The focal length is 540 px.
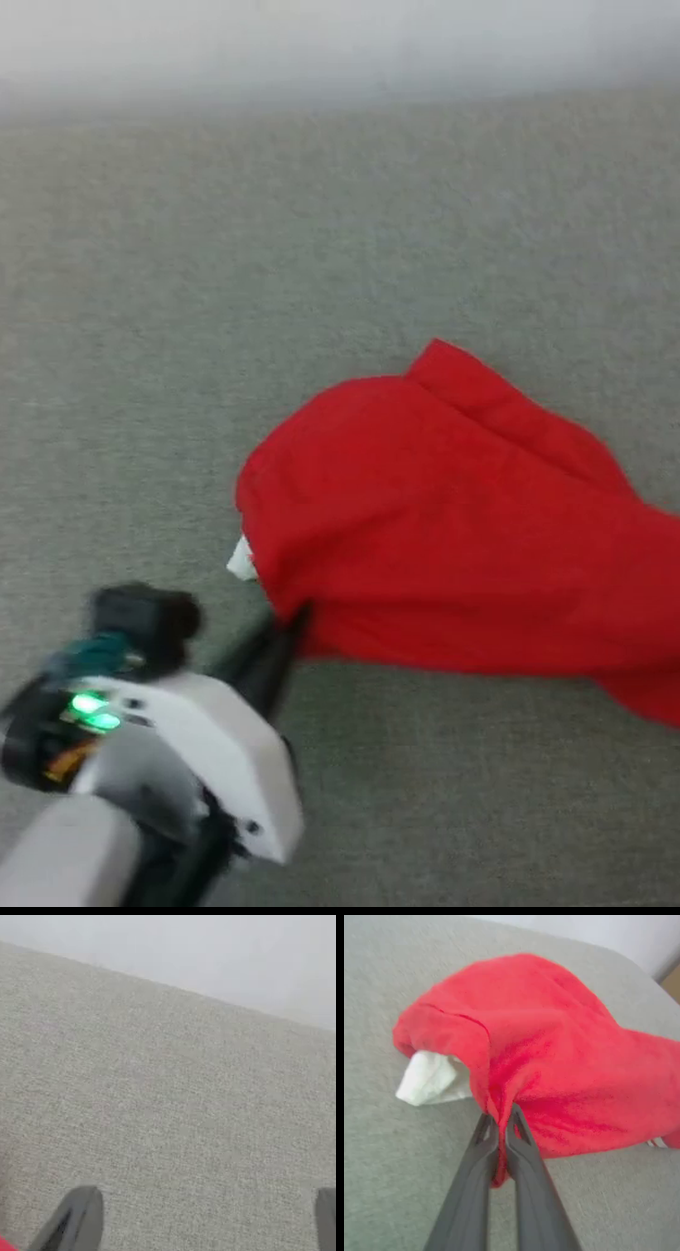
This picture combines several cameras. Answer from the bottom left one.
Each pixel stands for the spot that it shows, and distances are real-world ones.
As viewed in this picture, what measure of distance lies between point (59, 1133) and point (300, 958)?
0.40 meters

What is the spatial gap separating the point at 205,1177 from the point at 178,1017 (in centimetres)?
17.2

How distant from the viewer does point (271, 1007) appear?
62.7 cm

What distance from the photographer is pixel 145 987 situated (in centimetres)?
45.9

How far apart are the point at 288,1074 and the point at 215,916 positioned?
254 mm

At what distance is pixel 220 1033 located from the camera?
416mm

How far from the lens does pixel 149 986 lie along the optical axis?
18.16 inches

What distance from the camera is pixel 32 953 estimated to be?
0.47 meters

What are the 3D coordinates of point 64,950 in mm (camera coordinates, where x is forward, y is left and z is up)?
(635, 116, 148)

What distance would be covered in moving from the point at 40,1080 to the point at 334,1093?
0.20m

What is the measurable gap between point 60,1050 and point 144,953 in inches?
11.97

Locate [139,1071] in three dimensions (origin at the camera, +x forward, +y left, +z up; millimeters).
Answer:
(345, 18, 6)

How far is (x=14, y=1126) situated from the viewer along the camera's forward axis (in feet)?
0.92

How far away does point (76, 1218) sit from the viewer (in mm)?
94

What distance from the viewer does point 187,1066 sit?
36.3 cm

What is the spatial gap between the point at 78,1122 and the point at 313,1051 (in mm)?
226

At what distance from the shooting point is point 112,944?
24.38 inches

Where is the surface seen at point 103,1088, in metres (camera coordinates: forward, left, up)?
(0.323, 0.038, -0.004)
